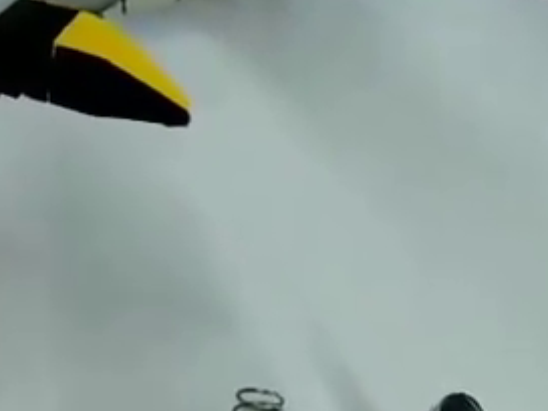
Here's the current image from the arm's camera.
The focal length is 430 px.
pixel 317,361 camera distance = 14.1 centimeters
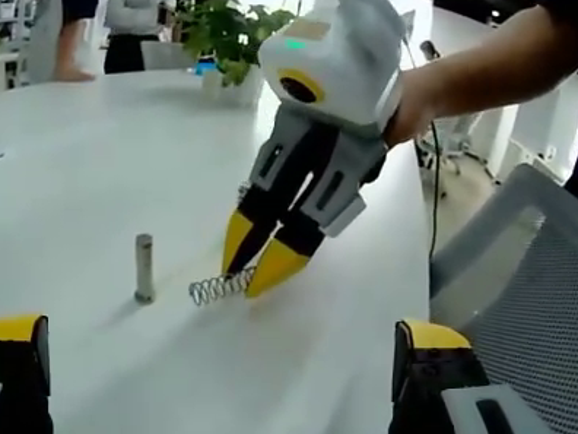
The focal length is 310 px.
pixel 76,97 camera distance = 66.1 centimeters
